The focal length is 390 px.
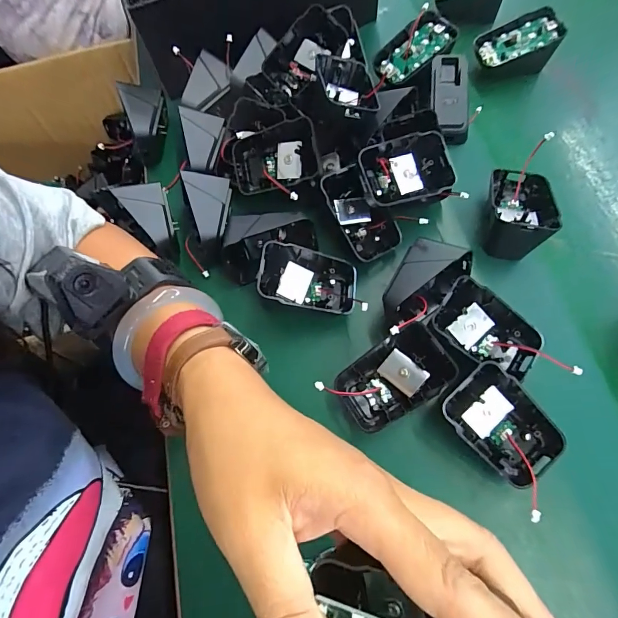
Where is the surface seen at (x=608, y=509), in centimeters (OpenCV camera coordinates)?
(19.1, 12.8, 25.0)

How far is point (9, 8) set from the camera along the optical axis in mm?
609

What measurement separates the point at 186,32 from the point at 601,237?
0.379m

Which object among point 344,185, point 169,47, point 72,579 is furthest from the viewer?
point 169,47

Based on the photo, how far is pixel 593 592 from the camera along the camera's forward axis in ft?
0.777

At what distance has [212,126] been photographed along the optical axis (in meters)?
0.336

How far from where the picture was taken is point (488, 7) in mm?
391

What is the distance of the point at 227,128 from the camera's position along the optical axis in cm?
32.8

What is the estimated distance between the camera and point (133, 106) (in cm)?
33.3

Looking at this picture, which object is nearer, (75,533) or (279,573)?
(279,573)

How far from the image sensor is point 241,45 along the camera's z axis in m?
0.347

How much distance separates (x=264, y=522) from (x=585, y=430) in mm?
241

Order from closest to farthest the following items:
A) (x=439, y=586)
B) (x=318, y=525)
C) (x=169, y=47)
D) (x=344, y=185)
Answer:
(x=439, y=586)
(x=318, y=525)
(x=344, y=185)
(x=169, y=47)

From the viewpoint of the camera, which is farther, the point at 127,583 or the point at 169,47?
the point at 169,47

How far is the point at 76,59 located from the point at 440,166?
0.578 m

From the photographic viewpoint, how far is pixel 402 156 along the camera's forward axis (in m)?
0.287

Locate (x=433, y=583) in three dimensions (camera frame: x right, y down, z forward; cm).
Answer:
(3.6, 7.9, 11.3)

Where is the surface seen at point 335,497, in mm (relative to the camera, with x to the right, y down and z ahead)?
(9, 63, 131)

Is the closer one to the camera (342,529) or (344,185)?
(342,529)

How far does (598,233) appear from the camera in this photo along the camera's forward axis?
0.309 m

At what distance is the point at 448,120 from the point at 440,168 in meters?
0.075

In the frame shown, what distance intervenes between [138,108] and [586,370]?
0.404 metres

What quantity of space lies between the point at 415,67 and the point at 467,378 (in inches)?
11.15
